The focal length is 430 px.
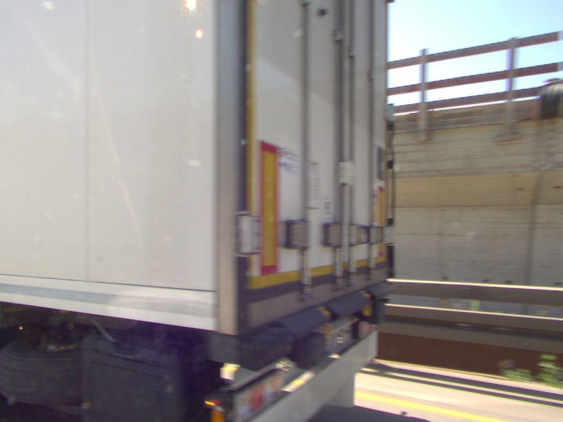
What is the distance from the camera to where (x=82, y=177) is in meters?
2.11

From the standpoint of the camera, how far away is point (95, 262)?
6.69 ft

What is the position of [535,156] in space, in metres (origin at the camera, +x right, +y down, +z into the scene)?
(4.36, -0.89, 8.11)

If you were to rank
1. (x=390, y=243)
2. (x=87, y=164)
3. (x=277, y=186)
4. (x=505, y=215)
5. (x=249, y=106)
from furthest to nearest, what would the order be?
(x=505, y=215)
(x=390, y=243)
(x=87, y=164)
(x=249, y=106)
(x=277, y=186)

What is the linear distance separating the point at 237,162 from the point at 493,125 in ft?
25.9

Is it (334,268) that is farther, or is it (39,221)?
(39,221)

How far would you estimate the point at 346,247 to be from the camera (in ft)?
6.39

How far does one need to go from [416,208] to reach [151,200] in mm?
2533

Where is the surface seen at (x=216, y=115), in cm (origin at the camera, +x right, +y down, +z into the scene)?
(-25, -35, 166)

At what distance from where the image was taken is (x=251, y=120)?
1576 mm

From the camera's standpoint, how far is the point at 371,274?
98.8 inches

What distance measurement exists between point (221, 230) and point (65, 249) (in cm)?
104

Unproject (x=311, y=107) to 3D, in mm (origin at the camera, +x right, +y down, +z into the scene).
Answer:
(108, -378, 1698)

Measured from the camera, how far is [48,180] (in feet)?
7.29

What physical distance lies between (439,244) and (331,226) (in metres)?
8.40

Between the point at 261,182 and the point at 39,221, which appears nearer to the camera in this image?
the point at 261,182

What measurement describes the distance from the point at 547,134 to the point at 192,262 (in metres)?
8.09

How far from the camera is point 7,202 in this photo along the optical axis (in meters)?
2.37

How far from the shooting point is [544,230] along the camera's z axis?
8929mm

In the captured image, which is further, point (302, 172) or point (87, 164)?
point (87, 164)

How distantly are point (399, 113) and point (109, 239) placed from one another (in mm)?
2239

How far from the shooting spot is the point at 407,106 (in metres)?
3.44

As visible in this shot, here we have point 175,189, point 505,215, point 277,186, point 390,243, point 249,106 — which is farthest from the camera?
point 505,215
